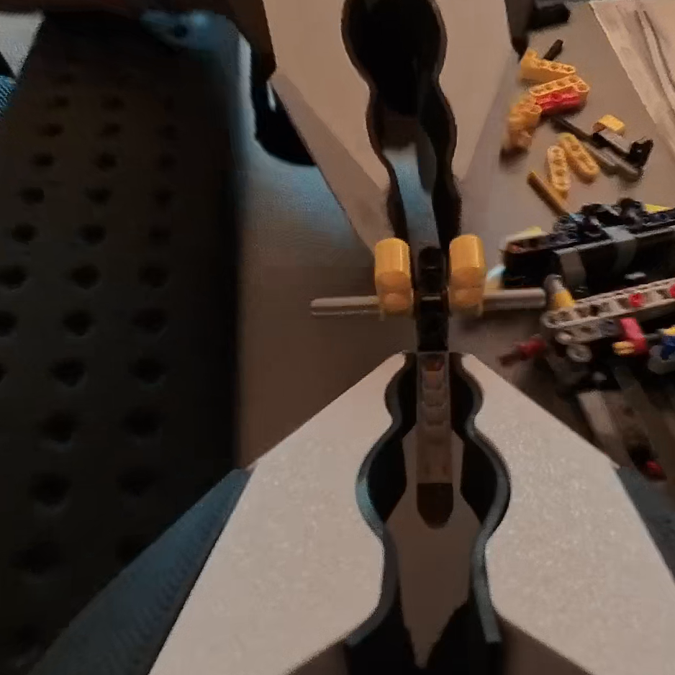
Input: which one closer to camera, pixel (382,186) or pixel (487,406)?
Output: Pixel (487,406)
Input: What's the distance to pixel (438,311) from the camera position in centimetres?
Output: 13.1 cm
Input: Give an estimate of the distance between pixel (11,400) and pixel (398,639). In centimetres, please.
Output: 14.5 cm
Input: Pixel (11,400) or pixel (136,193): which one is farther away from the camera?
Output: Pixel (136,193)
